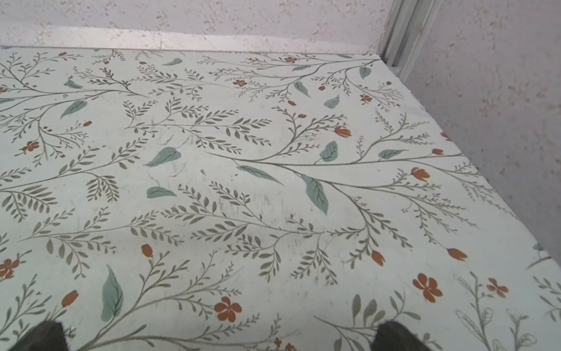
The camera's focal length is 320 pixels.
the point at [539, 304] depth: 24 cm.
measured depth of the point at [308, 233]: 24 cm.
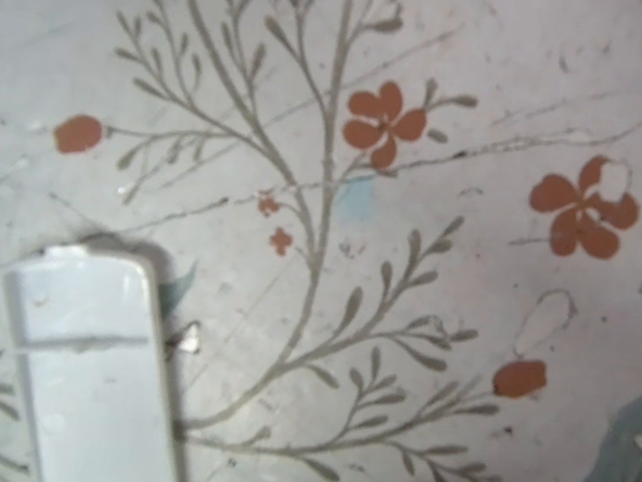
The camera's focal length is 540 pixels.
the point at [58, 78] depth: 10 cm.
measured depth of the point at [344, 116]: 9 cm.
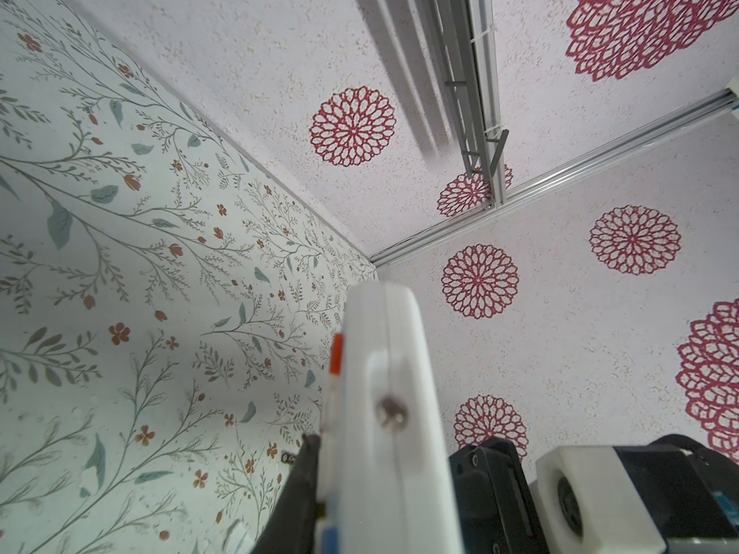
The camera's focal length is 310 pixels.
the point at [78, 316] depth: 23 cm.
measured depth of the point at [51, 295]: 22 cm.
